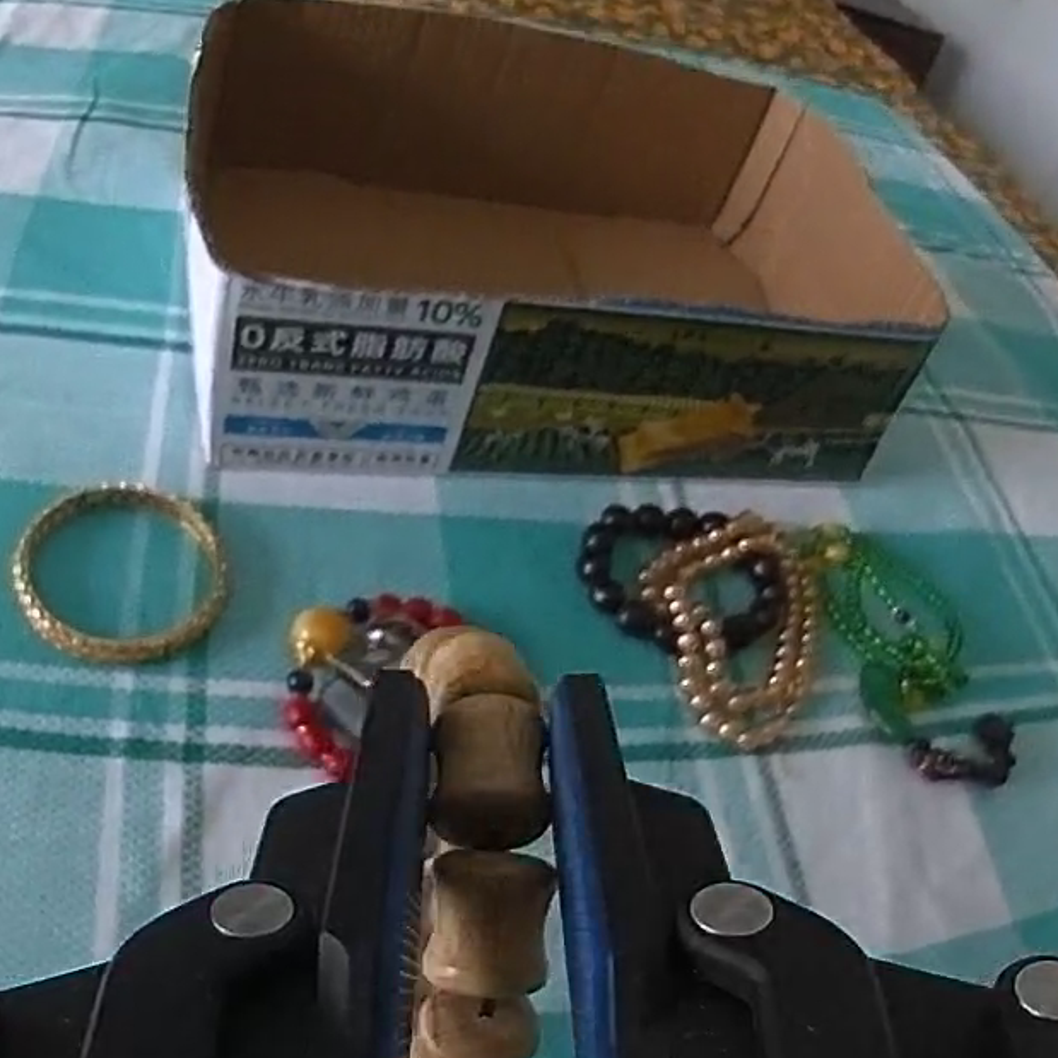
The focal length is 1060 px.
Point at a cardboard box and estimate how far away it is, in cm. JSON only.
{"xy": [474, 243], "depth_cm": 49.4}
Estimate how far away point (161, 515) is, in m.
0.334
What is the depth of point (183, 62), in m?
0.578
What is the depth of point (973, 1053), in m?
0.066
